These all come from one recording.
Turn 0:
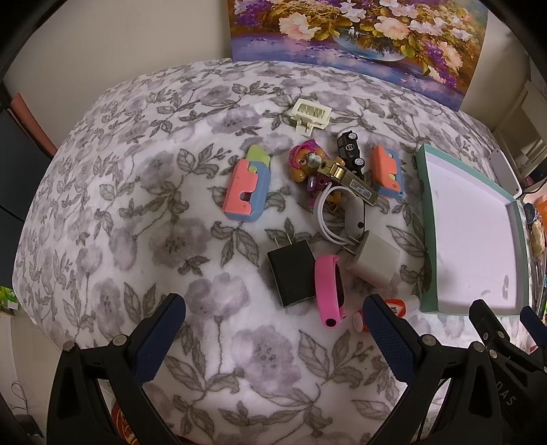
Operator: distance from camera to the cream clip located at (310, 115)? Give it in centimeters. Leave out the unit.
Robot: 25.1
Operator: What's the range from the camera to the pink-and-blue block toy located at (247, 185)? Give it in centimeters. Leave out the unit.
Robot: 21.6
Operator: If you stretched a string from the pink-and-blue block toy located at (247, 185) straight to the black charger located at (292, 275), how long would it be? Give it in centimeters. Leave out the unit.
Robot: 10.5
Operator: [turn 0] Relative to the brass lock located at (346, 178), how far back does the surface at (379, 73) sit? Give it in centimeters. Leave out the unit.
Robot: 14.0
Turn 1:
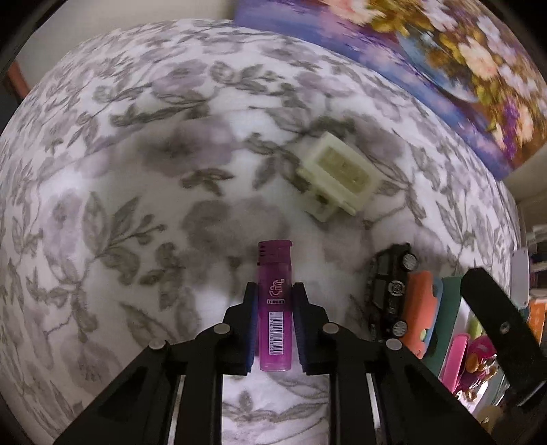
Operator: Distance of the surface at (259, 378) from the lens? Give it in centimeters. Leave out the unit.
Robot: 11.5
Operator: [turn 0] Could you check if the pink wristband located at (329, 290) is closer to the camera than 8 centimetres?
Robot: no
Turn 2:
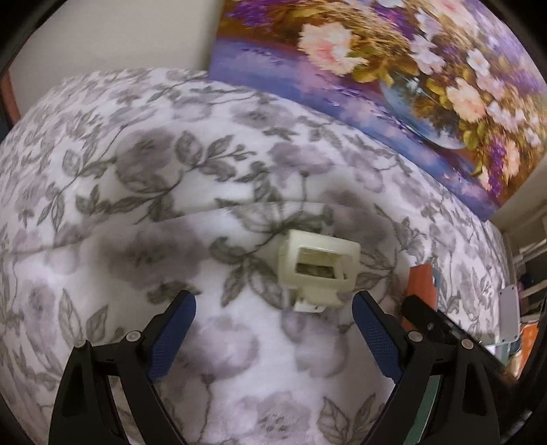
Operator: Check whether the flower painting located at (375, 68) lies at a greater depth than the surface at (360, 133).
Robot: no
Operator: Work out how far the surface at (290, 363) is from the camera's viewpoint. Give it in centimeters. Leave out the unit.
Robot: 12.2
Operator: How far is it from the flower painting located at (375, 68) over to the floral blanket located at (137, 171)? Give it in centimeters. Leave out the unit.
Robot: 29.0
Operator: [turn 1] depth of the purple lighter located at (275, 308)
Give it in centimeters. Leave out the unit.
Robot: 11.4
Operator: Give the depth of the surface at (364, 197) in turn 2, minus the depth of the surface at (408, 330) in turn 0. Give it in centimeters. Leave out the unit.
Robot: 12.6
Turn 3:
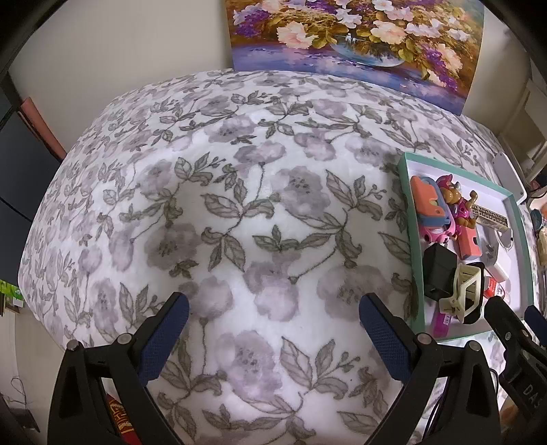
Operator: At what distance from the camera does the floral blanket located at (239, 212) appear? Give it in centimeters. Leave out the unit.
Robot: 23.5
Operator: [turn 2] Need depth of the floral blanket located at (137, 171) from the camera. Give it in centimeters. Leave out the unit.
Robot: 15.2
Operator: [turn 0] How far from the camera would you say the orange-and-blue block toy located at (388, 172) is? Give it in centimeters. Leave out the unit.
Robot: 21.9
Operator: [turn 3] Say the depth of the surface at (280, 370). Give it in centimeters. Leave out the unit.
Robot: 16.7
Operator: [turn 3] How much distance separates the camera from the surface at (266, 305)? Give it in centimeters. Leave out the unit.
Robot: 19.3
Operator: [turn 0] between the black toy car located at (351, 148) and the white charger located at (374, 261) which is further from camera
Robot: black toy car
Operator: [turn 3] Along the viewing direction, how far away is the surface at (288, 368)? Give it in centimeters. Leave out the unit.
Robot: 16.7
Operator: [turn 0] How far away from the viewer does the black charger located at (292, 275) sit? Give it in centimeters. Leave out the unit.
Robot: 17.4
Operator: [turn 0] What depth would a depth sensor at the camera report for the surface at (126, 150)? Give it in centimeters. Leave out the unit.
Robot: 27.8
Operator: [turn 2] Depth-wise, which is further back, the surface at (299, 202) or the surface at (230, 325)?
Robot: surface at (299, 202)
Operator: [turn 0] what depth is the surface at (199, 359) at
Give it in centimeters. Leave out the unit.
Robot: 17.3
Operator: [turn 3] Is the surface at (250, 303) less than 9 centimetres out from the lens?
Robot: no
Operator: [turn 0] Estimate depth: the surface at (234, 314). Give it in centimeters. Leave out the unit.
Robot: 19.0
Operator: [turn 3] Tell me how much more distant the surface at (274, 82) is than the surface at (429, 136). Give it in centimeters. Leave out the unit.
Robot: 8.0
